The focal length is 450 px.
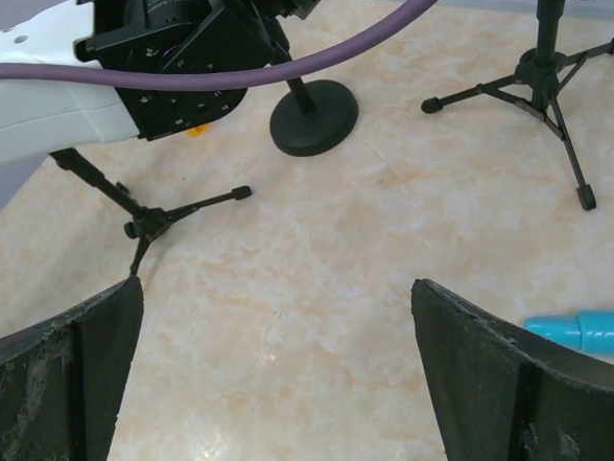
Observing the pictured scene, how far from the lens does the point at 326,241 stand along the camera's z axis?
0.47m

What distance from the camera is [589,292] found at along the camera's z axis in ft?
1.19

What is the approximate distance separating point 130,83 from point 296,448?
0.32m

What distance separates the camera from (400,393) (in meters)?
0.37

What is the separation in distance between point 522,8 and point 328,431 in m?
0.52

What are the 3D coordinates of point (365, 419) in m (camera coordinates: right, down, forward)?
(0.048, 0.155, 0.372)

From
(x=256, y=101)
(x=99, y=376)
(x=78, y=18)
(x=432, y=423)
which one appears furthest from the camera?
(x=256, y=101)

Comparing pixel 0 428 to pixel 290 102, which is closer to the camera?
pixel 0 428

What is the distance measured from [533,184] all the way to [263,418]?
0.32m

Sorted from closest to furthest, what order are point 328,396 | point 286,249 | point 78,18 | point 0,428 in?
point 0,428
point 78,18
point 328,396
point 286,249

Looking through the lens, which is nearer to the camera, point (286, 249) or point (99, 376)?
point (99, 376)

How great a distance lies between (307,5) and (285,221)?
0.30m

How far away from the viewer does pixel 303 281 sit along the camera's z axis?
0.45 m

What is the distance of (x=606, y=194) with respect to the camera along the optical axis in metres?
0.39

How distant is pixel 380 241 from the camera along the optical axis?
1.460ft

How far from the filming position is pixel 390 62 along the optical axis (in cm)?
56.0

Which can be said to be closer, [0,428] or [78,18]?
[0,428]

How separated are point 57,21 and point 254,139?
0.37 metres

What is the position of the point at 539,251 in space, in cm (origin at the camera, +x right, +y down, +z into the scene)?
(19.7, 1.8, 39.0)

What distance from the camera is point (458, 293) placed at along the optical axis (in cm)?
39.6

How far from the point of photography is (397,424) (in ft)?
1.19

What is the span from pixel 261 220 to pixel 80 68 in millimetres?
325

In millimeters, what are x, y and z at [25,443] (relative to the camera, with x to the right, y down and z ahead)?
(-51, 38, 79)
